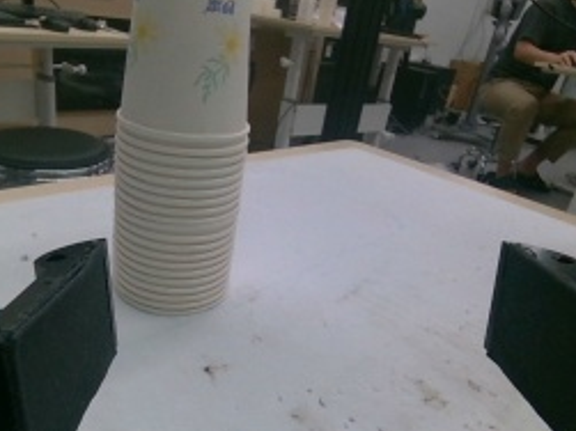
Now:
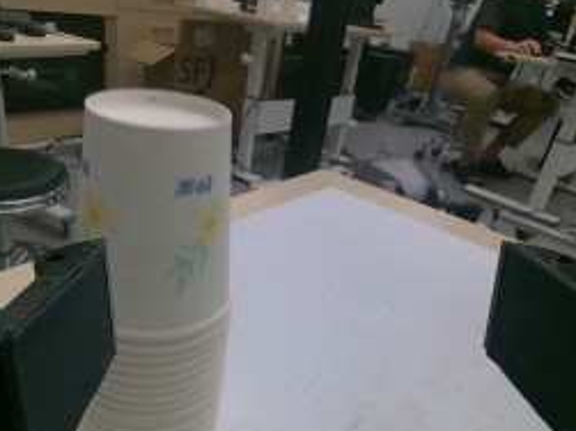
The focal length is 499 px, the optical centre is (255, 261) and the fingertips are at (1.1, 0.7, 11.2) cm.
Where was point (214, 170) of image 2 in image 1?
out of view
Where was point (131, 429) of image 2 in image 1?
[159, 233]
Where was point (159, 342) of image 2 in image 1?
[185, 145]
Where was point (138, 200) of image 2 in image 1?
[176, 13]
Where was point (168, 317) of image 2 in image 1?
[196, 122]
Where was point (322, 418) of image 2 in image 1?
[326, 284]
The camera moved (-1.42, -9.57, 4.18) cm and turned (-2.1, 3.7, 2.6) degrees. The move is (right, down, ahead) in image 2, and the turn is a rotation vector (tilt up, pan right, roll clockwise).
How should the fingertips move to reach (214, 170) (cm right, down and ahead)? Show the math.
In image 1: out of view, so can't triangulate
Depth by eye ≈ 17.7 cm
Right of the camera = (x - centre x) × depth / focal length = (214 - 255) × 17.7 / 499 = -1.5 cm
Down from the camera = (y - centre y) × depth / focal length = (170 - 261) × 17.7 / 499 = -3.2 cm
Offset = (right, down, depth) - fingertips = (-1.5, -3.2, 17.7) - (1.1, 0.7, 11.2) = (-2.6, -3.9, 6.5) cm
Is that point where the fingertips would close? no
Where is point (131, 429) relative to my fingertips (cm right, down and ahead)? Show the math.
In image 1: (159, 233)
Lens distortion: small
Without the rotation = (159, 233) rotated by (2.1, -3.7, -2.6) degrees = (123, 219)
Parallax in y = 219 - 429 = -210 px
Pixels from centre = 219 - 261 = -42 px
Depth = (focal length × move down - pixels from centre × move ahead) / parallax = (499 × (-9.57) - (-42) × 4.18) / (-210) = (-4775.43 - (-175.56)) / (-210) = -4599.87 / (-210) = 21.9 cm
Right of the camera = (x - centre x) × depth / focal length = (131 - 255) × 21.9 / 499 = -5.4 cm
Down from the camera = (y - centre y) × depth / focal length = (429 - 261) × 21.9 / 499 = 7.4 cm
Offset = (right, down, depth) - fingertips = (-5.4, 7.4, 21.9) - (1.1, 0.7, 11.2) = (-6.5, 6.7, 10.7) cm
Is that point where the fingertips would close? no
